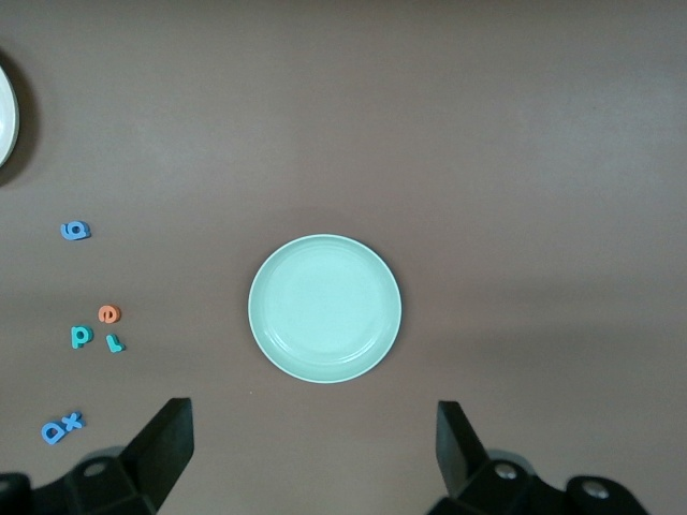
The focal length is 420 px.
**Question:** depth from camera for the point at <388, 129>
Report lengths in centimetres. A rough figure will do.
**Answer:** 53

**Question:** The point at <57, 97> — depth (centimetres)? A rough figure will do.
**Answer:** 54

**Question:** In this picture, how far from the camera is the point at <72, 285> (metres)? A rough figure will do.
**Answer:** 0.57

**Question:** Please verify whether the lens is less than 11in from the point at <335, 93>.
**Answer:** No

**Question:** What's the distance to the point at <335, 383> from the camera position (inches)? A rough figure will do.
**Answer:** 23

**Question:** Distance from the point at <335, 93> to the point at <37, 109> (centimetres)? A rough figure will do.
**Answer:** 39

